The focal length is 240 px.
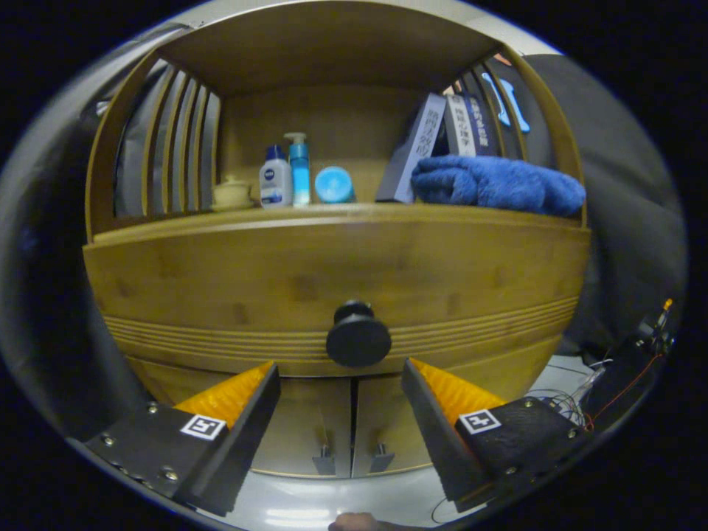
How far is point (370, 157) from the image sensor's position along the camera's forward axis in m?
0.448

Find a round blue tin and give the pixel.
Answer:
[333,184]

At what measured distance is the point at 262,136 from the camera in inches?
16.52

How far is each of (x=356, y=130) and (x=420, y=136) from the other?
199 mm

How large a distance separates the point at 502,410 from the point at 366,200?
17.96 inches

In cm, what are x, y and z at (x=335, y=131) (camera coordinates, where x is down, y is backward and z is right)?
(-32.0, -43.0, -3.5)

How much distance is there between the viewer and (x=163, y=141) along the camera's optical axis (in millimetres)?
244

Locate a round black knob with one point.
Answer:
(358, 338)

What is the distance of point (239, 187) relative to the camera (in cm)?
36.9

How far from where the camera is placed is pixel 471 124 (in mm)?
291

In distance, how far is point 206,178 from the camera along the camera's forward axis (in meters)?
0.397

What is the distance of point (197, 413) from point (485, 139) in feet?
1.579

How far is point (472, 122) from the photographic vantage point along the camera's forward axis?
29.0 cm

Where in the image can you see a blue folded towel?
(498, 183)

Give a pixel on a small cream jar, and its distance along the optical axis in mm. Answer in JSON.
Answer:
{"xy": [231, 192], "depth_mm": 362}

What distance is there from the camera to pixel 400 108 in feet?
1.382

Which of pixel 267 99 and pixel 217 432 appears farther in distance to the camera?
pixel 267 99

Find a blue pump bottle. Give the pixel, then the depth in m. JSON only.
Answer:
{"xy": [299, 168], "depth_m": 0.398}

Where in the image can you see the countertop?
(321, 213)

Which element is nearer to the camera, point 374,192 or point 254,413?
point 254,413

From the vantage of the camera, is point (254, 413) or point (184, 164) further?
point (184, 164)

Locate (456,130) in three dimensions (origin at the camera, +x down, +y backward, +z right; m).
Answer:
(-0.241, -0.296, 0.161)

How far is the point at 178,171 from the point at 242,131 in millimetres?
191
